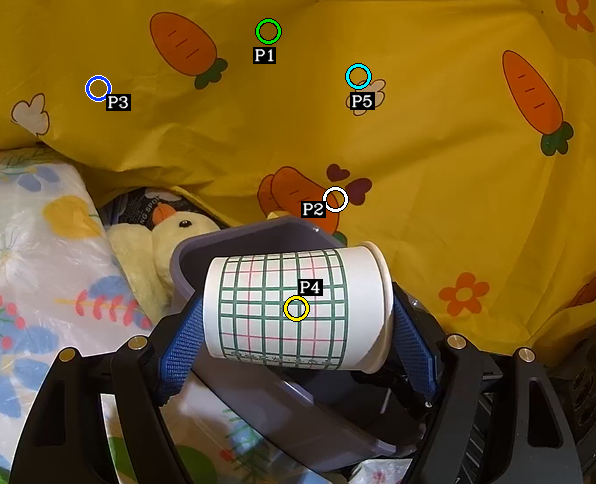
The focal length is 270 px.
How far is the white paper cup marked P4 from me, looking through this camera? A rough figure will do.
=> 10 centimeters.
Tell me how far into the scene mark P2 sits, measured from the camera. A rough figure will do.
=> 46 centimeters.
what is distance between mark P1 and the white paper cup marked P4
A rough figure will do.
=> 47 centimeters.
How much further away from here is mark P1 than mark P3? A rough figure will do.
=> 10 centimeters.
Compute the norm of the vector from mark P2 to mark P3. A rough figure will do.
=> 42 centimeters.
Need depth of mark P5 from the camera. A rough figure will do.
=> 36 centimeters.
